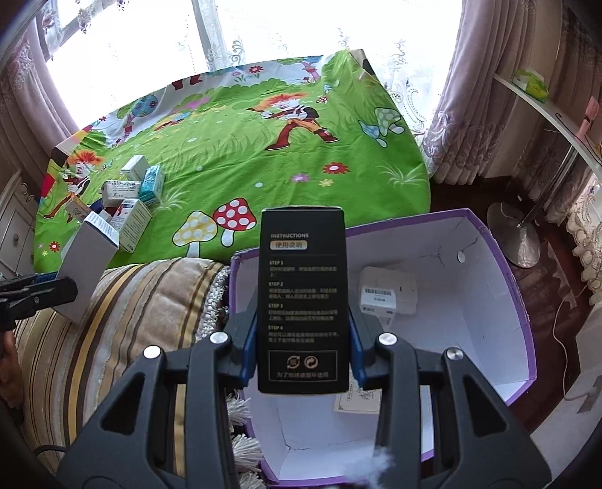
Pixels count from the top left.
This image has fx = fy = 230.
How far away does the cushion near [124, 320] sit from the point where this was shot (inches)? Close to 5 in.
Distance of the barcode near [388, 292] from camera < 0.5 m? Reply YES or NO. YES.
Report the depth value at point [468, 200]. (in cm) It's 101 cm away.
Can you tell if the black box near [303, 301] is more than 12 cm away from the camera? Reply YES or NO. NO.
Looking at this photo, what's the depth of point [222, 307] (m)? Depth: 0.20 m.
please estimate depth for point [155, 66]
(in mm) About 523 mm from the camera.
